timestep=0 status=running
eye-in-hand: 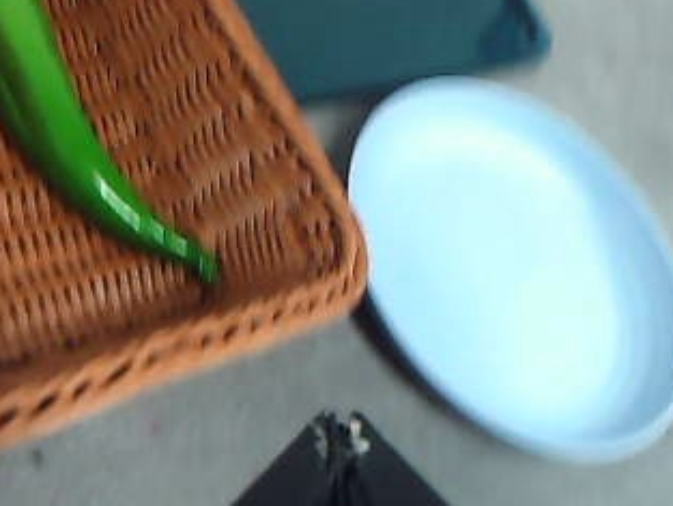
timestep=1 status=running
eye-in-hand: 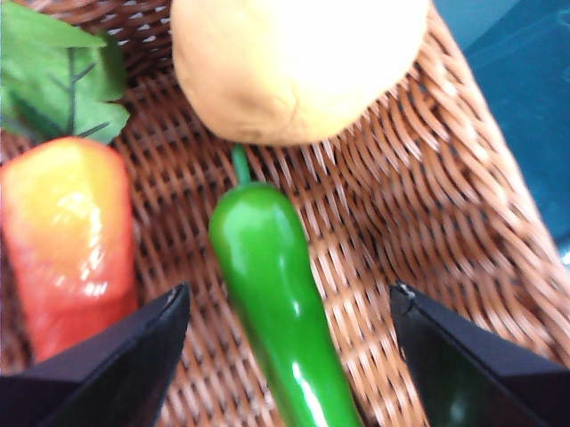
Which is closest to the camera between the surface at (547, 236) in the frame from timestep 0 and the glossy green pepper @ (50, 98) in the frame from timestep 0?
The glossy green pepper @ (50, 98) in the frame from timestep 0 is closer to the camera.
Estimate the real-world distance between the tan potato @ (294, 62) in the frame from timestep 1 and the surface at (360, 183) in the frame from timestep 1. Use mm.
approx 71 millimeters
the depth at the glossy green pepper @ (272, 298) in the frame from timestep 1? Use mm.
That's 132 millimeters.
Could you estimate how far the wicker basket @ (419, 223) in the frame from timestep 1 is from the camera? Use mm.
Approximately 148 millimeters.
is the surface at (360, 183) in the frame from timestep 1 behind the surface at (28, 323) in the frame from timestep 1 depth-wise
Yes
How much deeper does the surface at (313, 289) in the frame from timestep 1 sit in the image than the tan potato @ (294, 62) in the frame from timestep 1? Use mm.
Something like 34 millimeters.
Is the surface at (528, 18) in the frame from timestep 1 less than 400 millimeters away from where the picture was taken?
Yes
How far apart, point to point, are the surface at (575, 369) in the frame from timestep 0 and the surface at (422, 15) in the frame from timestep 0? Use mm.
I'd say 213 millimeters.
